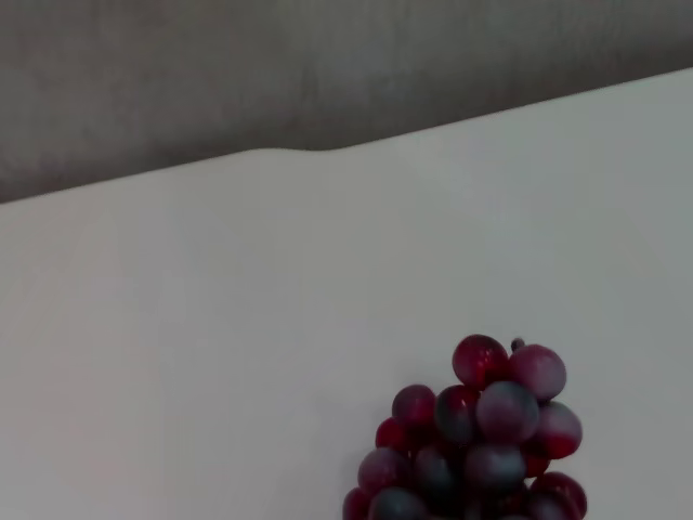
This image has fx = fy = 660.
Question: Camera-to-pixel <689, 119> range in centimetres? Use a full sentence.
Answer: In this image, the depth of pixel <689, 119> is roughly 43.6cm.

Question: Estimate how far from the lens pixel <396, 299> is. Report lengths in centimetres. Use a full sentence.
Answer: The camera sees pixel <396, 299> at a depth of 32.4cm.

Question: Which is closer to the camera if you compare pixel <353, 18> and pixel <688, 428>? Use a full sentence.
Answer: Of pixel <353, 18> and pixel <688, 428>, the shallower in depth is pixel <688, 428>.

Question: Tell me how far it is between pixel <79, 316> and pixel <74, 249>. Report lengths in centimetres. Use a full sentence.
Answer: The 3D distance between pixel <79, 316> and pixel <74, 249> comes to 5.5cm.

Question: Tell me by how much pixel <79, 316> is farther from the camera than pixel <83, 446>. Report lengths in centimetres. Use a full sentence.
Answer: In this image, pixel <79, 316> is behind pixel <83, 446> by roughly 5.5cm.

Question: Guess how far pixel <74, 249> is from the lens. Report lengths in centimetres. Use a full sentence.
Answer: Looking through the camera, pixel <74, 249> is about 36.3cm away.

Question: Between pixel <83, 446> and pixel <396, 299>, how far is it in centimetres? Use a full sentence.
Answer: The estimated distance from pixel <83, 446> to pixel <396, 299> is 15.3cm.

